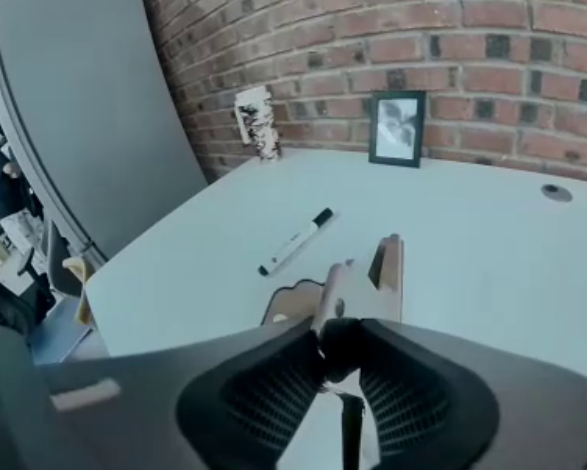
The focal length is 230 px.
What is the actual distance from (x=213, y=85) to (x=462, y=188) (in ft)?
2.559

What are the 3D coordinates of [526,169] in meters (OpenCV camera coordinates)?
(0.447, -0.117, 0.305)

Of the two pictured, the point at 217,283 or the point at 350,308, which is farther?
the point at 217,283

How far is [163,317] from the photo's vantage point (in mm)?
313

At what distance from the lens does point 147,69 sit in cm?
64.2

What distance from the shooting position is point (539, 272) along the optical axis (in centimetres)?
18.3

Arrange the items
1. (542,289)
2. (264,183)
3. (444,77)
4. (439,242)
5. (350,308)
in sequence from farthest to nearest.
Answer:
(264,183)
(444,77)
(439,242)
(542,289)
(350,308)

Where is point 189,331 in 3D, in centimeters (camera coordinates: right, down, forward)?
(-13.0, 12.0, 28.4)

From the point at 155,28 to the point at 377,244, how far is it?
42.66 inches

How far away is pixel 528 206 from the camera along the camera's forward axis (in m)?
0.249

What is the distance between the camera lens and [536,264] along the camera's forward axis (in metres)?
0.191

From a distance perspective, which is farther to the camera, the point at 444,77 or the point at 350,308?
the point at 444,77

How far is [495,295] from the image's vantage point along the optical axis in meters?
0.192

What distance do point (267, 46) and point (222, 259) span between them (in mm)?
510

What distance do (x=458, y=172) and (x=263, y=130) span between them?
44.7 cm

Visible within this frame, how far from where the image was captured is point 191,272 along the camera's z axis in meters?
0.366

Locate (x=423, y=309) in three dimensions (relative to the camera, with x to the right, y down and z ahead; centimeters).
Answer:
(13.1, 8.1, 21.5)

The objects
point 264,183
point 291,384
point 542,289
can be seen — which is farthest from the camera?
point 264,183

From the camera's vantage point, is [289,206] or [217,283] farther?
[289,206]

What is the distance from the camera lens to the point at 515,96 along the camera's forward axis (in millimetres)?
246

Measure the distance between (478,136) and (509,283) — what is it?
30.8 cm

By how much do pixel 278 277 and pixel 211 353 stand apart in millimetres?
235

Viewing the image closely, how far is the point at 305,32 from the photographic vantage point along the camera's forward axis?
15.82 inches
